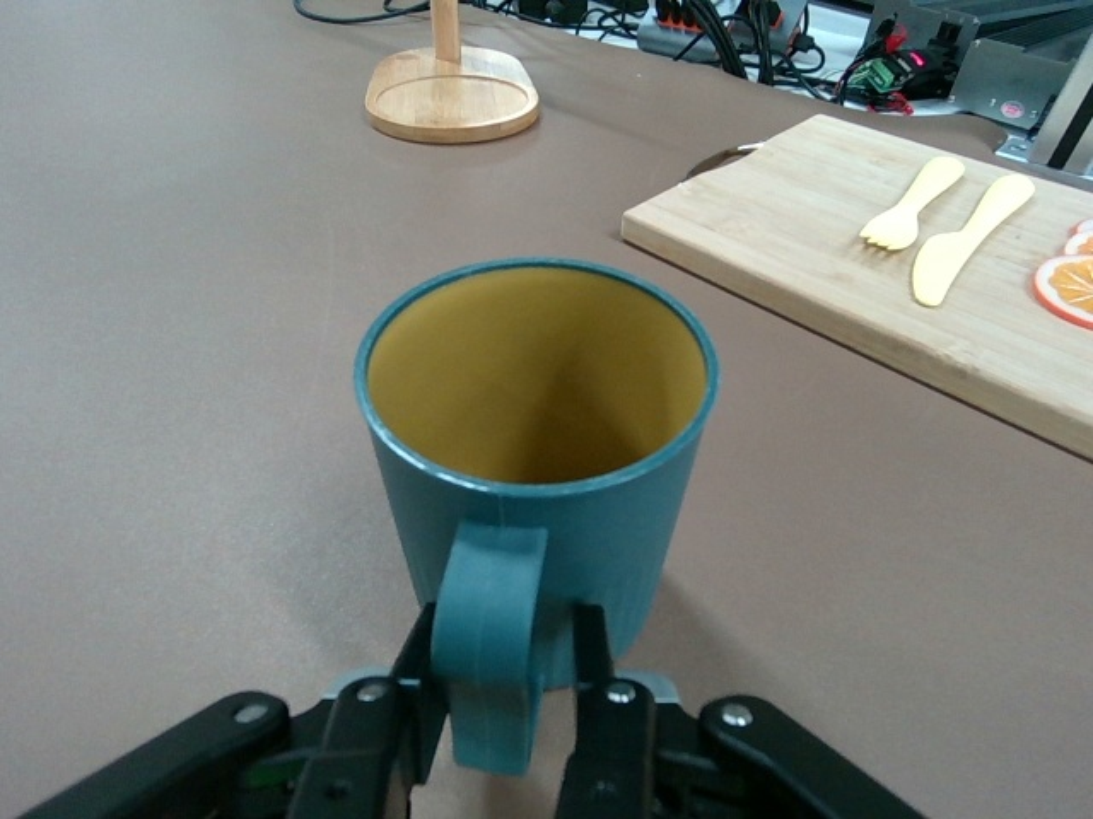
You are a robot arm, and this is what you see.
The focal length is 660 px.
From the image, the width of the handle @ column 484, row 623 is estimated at 0.018 m.
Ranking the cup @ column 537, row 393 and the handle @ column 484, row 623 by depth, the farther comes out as the cup.
